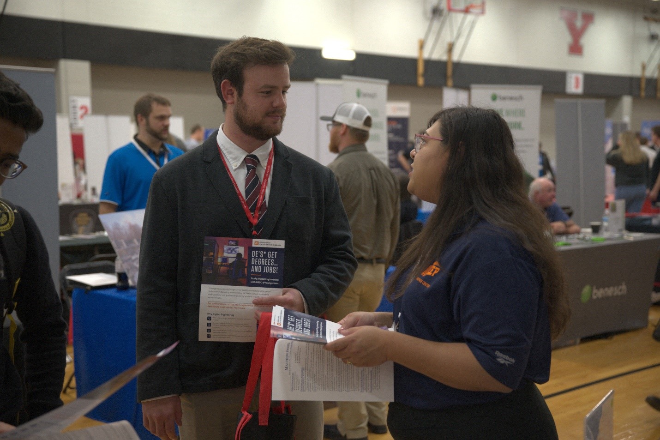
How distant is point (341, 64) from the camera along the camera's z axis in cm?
1241

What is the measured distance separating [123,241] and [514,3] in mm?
14296

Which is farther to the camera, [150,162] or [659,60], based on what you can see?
[659,60]

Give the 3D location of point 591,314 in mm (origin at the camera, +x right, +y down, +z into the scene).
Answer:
(2155, 778, 5078)

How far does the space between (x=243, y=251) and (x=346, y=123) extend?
215cm

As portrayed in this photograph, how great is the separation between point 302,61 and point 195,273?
10.8 m

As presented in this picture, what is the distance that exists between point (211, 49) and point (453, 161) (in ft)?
33.6

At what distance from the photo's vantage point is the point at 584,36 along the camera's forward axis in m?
16.6

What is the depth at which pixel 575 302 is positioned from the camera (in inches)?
193

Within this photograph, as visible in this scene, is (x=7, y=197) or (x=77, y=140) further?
(x=77, y=140)

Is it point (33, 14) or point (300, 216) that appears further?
point (33, 14)

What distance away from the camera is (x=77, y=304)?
131 inches

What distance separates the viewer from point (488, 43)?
14.6 m

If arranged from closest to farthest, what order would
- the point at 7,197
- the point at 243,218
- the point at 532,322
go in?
the point at 532,322
the point at 243,218
the point at 7,197

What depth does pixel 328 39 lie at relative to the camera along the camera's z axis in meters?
12.4

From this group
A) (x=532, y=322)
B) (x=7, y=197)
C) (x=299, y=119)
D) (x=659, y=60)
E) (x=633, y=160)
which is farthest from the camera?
(x=659, y=60)

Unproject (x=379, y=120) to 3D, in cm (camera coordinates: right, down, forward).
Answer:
(52, -105, 652)

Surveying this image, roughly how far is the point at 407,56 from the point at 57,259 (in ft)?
34.6

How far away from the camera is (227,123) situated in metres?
1.73

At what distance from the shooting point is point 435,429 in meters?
1.34

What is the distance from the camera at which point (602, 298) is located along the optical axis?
5145 mm

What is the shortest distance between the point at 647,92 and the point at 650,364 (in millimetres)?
16215

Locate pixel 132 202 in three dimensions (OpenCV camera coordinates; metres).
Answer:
(-1.18, -0.10, 3.70)
